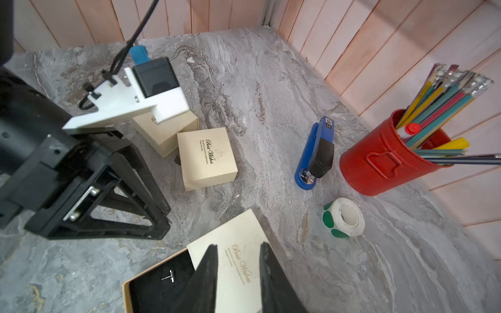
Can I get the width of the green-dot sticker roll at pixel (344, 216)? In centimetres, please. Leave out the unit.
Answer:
5.9
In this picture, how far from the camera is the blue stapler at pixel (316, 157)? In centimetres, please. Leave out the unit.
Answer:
27.4
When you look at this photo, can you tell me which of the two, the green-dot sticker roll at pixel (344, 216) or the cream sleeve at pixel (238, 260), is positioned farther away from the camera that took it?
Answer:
green-dot sticker roll
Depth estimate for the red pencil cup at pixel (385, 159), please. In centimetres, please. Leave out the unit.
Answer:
26.2
